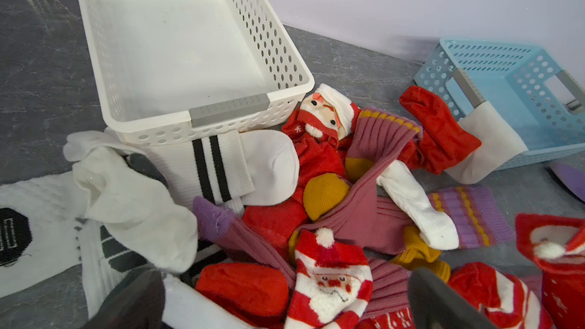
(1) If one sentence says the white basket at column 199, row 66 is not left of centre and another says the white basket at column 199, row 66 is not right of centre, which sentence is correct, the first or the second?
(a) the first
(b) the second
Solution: (b)
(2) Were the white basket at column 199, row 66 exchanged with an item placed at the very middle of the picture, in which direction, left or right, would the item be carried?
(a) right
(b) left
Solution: (b)
